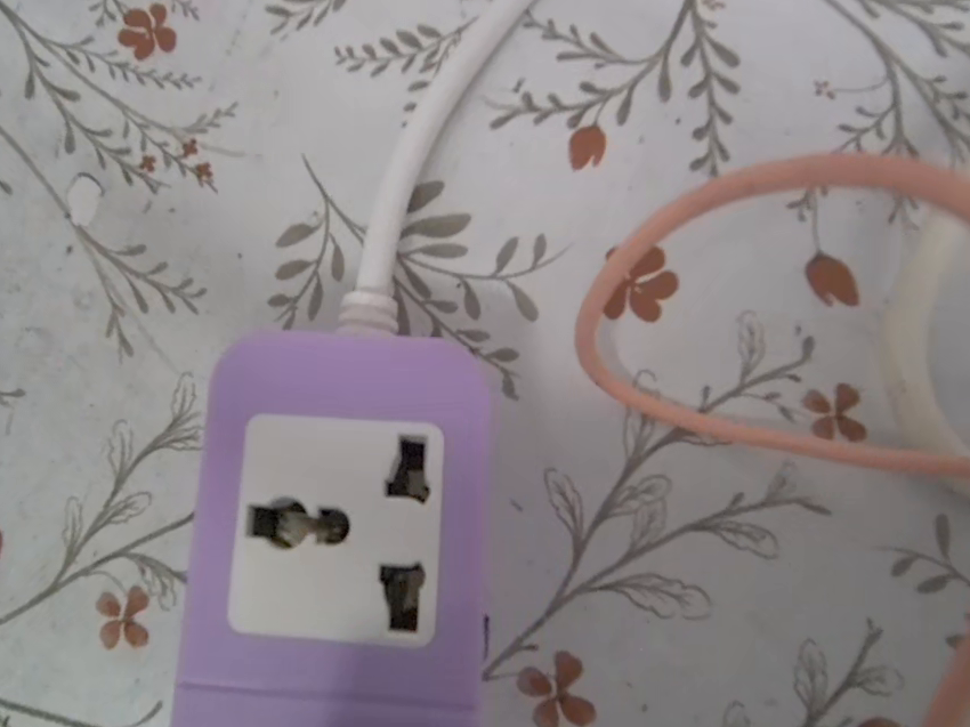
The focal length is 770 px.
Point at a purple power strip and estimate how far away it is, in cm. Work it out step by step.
Location: (272, 697)
Edge pixels: (184, 615), (483, 648)
Span in pixels = sqrt((483 - 184)^2 + (648 - 615)^2) = 301 px
Real span ≈ 4.6 cm
Depth = focal length * real span / span in pixels = 770 * 4.6 / 301 = 11.8 cm
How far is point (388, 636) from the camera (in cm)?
11.7
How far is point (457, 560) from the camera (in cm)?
11.9
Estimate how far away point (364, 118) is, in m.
0.177
